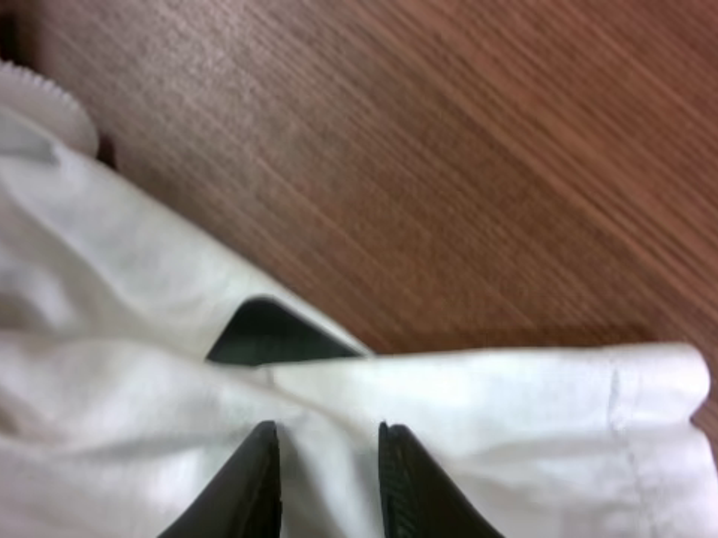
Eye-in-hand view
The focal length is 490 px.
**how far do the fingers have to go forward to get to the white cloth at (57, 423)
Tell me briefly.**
About 0.8 centimeters along the axis.

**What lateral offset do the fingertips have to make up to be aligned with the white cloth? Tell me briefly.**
6.1 centimeters to the left.

